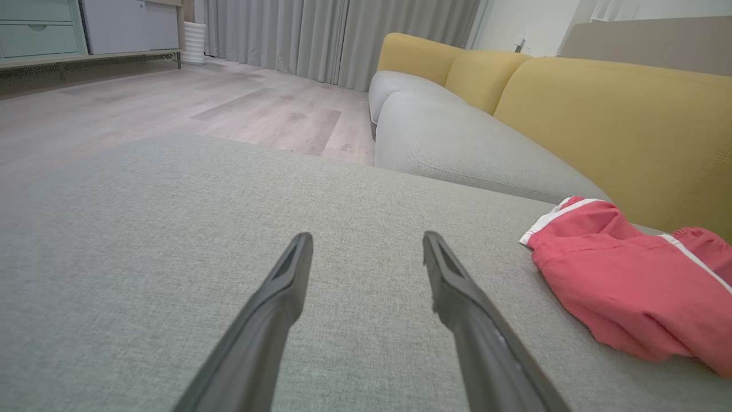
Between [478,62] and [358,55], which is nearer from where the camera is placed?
[478,62]

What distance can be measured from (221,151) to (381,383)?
331 mm

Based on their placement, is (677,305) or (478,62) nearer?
(677,305)

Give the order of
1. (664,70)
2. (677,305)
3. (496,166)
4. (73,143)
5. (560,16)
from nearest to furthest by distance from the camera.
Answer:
(677,305)
(496,166)
(664,70)
(73,143)
(560,16)

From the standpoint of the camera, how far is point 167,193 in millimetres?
251

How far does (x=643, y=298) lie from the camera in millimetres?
183

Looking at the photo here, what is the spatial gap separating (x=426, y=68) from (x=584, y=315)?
2.768 meters

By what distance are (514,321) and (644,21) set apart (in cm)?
157.0

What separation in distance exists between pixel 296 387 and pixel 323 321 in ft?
0.130

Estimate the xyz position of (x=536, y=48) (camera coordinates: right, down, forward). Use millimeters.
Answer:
(1114, -1120, 1785)

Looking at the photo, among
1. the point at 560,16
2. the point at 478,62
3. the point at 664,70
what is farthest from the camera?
the point at 478,62

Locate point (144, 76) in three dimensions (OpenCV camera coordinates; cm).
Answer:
(-158.1, -102.1, 192.9)

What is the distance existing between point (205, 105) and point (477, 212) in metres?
1.864

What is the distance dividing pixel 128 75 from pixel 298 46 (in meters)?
1.837

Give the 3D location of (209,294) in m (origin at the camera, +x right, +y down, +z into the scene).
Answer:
(-0.097, 0.046, 0.171)

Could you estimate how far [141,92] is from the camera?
161.9 cm

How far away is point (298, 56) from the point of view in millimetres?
3201

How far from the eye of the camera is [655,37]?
98.3 centimetres

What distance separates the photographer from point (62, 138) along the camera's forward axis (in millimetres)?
995

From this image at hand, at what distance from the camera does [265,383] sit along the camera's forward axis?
0.209 feet

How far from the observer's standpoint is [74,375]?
12.2cm

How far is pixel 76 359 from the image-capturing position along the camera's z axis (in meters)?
0.128

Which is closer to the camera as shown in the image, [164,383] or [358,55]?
[164,383]
